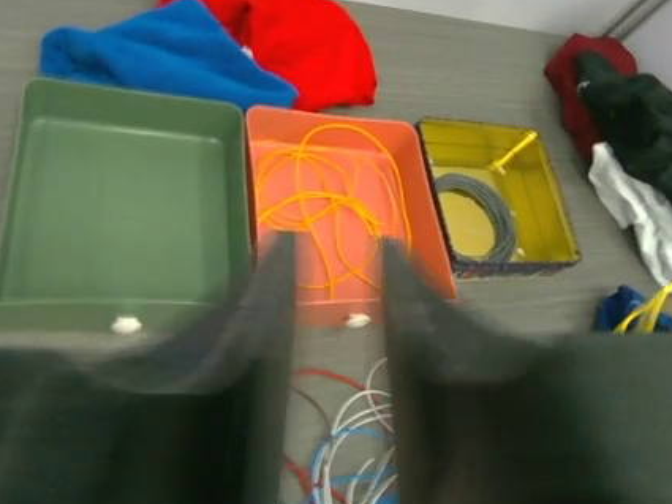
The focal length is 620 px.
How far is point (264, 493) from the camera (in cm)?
7.6
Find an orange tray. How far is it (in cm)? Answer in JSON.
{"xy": [351, 203], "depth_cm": 63.6}
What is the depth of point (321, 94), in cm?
65.6
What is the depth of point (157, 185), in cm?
56.4
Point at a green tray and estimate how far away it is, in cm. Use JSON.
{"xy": [125, 226], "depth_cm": 53.2}
